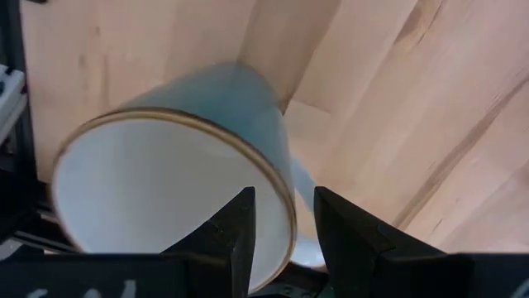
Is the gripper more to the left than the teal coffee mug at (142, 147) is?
no
